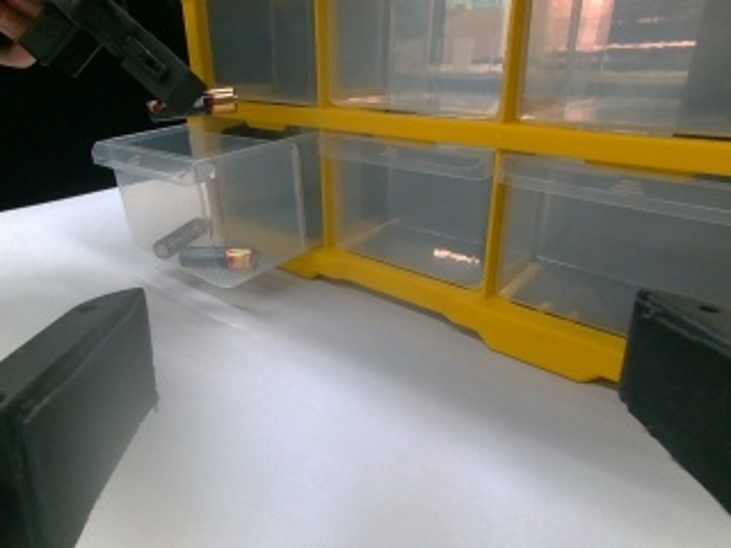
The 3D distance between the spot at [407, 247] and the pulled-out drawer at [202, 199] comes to 0.126 m.
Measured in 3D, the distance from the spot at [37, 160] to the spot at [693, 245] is 0.855 m.
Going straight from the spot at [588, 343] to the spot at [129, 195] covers 0.292 m.
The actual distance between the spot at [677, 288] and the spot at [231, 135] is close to 0.299 m.
